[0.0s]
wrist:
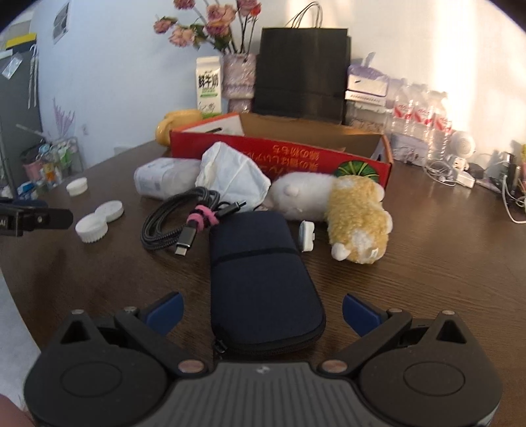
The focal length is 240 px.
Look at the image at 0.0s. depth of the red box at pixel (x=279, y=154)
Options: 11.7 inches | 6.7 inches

11.7 inches

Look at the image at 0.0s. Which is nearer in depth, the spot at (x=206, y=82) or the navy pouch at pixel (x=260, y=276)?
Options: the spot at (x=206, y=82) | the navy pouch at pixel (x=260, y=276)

the navy pouch at pixel (x=260, y=276)

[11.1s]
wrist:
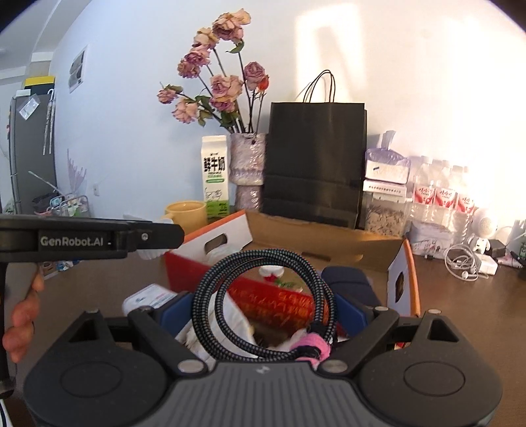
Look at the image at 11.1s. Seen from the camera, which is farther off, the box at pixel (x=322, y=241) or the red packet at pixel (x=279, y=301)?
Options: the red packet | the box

the box

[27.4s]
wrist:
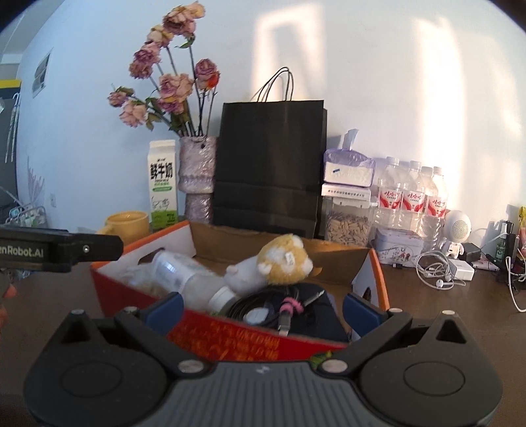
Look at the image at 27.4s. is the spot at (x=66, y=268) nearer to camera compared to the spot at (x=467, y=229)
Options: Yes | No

Yes

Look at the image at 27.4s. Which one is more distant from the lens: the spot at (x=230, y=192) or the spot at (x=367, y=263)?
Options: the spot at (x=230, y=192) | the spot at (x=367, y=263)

the spot at (x=230, y=192)

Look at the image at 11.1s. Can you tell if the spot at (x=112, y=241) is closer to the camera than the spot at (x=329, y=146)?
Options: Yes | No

Yes

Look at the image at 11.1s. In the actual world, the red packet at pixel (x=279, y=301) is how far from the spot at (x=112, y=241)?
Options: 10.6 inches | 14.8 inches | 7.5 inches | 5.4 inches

7.5 inches

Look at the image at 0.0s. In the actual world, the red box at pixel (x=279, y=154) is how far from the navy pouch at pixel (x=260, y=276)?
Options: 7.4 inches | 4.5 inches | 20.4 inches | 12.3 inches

7.4 inches

